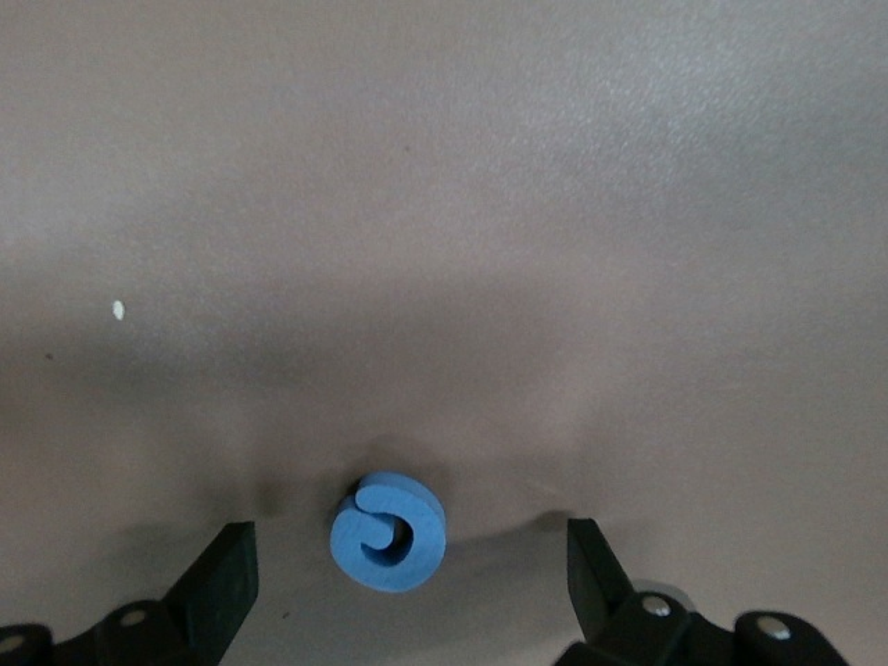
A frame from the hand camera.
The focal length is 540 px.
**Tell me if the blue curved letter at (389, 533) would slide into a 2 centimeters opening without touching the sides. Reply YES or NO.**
NO.

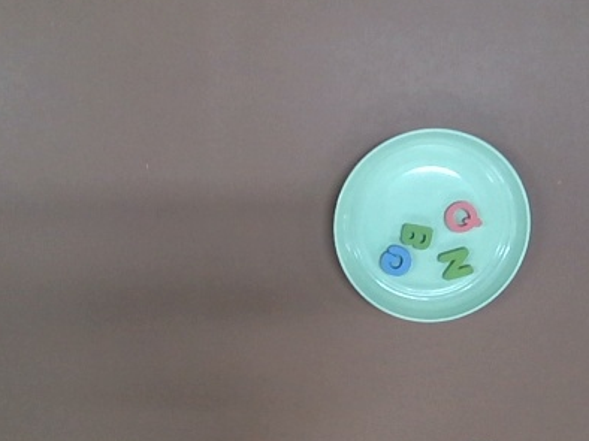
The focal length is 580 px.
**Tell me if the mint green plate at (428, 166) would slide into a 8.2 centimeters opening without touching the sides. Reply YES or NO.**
NO.

